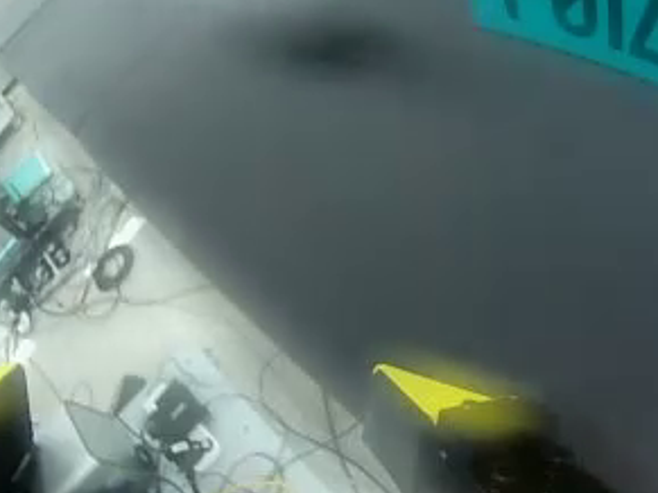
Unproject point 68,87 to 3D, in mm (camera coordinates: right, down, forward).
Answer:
(-559, -350, 889)

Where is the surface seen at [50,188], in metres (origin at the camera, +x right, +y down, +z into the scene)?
(-1.311, -0.263, 1.979)

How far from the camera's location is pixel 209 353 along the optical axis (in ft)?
4.396

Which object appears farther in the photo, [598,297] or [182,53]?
[182,53]

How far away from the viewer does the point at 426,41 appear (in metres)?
0.514

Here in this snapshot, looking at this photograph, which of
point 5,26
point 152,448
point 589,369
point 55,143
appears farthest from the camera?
point 55,143

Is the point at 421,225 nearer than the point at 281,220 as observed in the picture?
Yes

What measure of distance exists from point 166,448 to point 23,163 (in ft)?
6.376

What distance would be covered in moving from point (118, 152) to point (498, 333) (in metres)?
0.584

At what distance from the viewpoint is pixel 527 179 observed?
0.389m

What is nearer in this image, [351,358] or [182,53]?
[351,358]

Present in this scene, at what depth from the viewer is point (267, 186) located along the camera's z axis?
1.653 ft

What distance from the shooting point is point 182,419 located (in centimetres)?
109.1

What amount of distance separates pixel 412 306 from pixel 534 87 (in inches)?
9.73

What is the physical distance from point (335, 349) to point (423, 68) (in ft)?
1.023

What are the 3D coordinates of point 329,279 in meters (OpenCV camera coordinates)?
(0.000, 0.029, 0.422)

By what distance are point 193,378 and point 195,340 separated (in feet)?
0.720

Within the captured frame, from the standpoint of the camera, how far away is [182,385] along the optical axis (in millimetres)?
1139

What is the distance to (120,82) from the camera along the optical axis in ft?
2.544

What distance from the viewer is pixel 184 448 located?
1.056 meters

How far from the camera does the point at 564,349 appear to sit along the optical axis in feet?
1.037

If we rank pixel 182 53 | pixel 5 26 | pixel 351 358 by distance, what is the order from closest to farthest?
pixel 351 358, pixel 182 53, pixel 5 26

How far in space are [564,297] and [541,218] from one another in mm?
70
